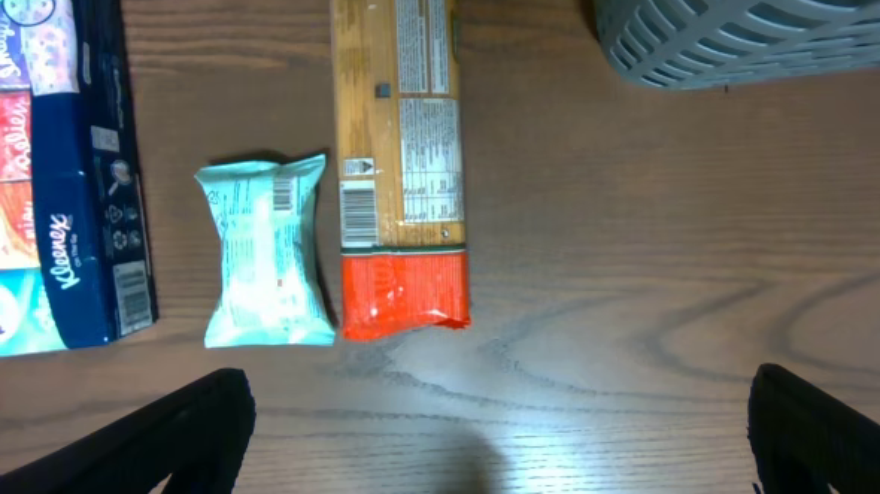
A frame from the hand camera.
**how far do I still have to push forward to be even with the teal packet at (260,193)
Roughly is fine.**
About 22 cm.

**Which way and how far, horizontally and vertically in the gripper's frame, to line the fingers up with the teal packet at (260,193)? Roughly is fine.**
Left: 14 cm; down: 5 cm.

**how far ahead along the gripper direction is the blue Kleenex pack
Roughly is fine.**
About 17 cm.

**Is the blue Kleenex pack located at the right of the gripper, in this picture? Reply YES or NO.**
NO.

